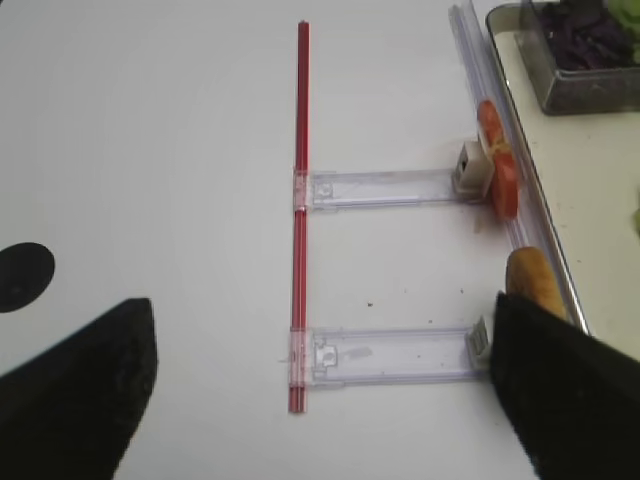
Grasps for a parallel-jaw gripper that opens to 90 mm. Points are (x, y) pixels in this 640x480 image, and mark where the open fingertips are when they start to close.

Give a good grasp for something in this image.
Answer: [[446, 186], [521, 145]]

